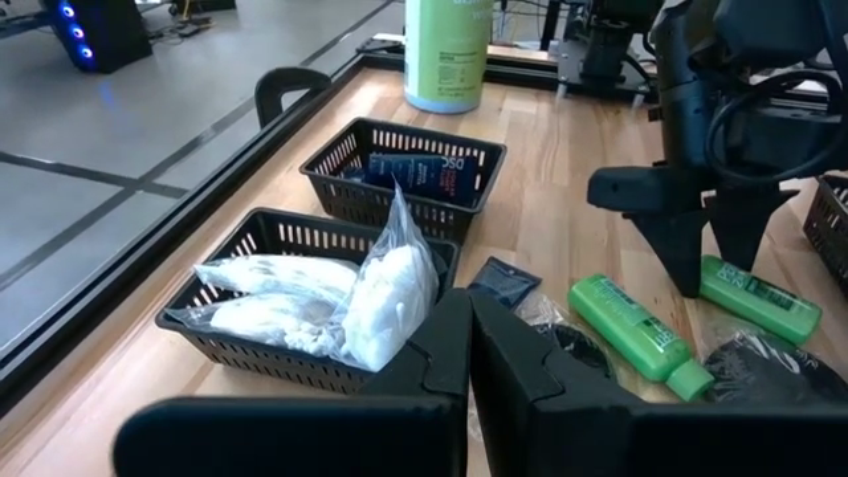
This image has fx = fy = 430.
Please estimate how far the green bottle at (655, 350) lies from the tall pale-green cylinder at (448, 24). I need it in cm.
41.1

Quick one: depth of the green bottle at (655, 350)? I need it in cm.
26.3

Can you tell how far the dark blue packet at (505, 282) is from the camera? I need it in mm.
324

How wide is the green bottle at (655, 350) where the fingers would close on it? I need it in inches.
1.3

